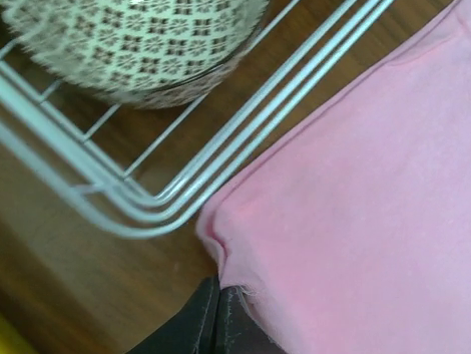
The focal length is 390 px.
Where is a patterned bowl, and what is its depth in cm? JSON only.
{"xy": [146, 45], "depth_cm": 20.7}
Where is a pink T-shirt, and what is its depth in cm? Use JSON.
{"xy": [389, 238], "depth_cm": 26.8}
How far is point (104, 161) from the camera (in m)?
0.231
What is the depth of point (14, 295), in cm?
22.1
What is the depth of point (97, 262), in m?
0.231
